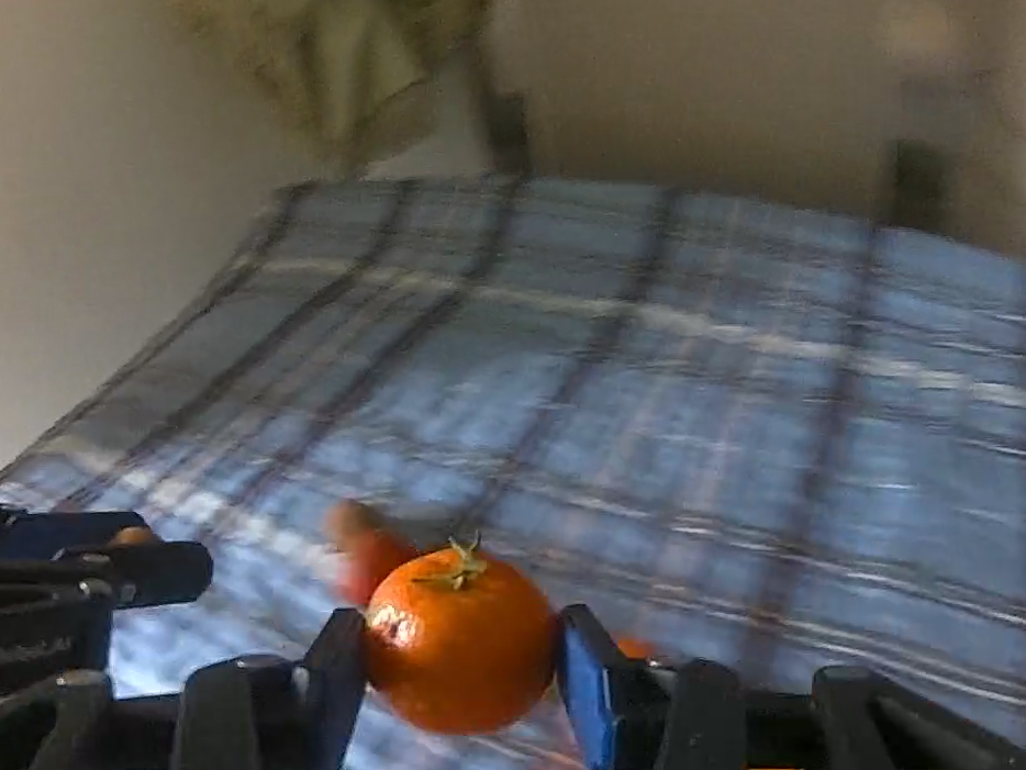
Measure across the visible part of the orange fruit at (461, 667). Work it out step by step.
True size ≈ 3.2 cm
Edge pixels: (461, 545), (461, 733)
Size in the image = 733 − 545 = 188 px
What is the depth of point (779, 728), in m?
0.081
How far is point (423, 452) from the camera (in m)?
0.374
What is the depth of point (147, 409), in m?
0.445
